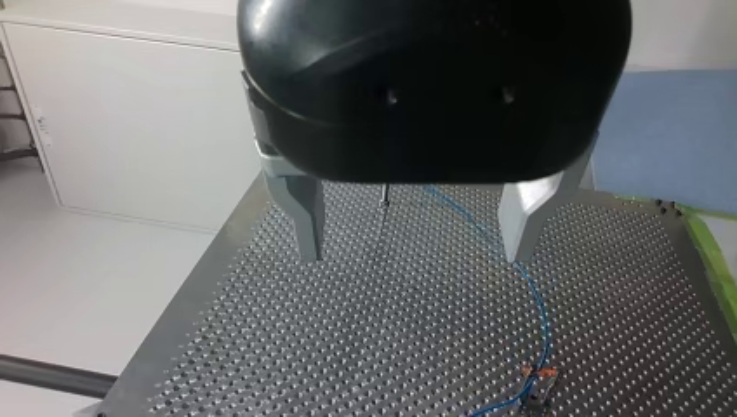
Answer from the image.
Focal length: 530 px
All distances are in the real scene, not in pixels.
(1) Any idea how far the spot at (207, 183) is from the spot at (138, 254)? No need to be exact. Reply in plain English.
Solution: The Euclidean distance from the spot at (207, 183) to the spot at (138, 254) measures 1 foot.
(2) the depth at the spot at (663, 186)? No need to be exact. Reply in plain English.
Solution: The photo places the spot at (663, 186) at a depth of 4 feet.
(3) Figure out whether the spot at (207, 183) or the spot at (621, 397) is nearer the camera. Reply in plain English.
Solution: Of the spot at (621, 397) and the spot at (207, 183), the one in front from the camera's view is the spot at (621, 397).
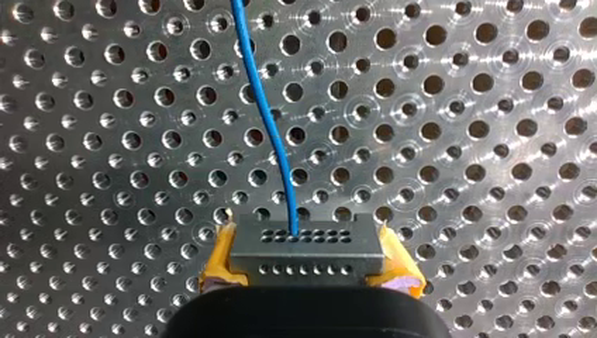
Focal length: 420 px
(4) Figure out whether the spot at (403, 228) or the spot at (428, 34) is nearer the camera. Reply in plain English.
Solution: Of the spot at (428, 34) and the spot at (403, 228), the one in front from the camera's view is the spot at (428, 34).
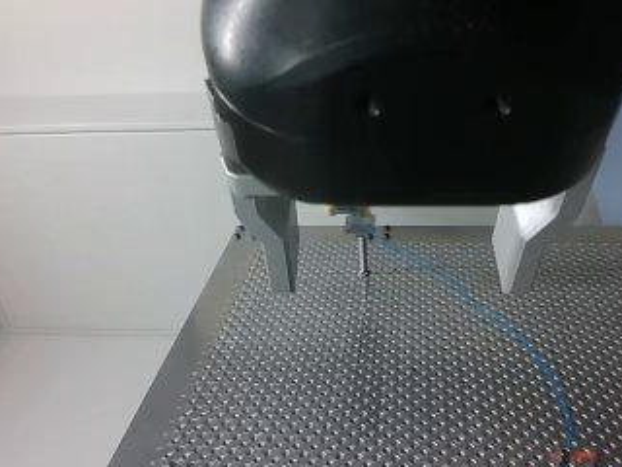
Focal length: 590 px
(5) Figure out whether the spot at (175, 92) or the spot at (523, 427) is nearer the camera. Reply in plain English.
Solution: Of the spot at (523, 427) and the spot at (175, 92), the one in front from the camera's view is the spot at (523, 427).
